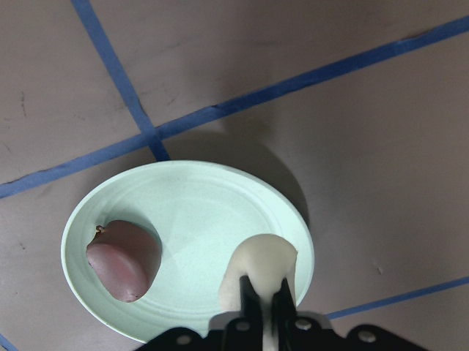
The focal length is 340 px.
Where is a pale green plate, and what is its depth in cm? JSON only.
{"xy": [202, 206], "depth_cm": 26.5}
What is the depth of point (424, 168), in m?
0.259
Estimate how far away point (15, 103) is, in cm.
22.7
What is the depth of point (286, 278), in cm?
15.3
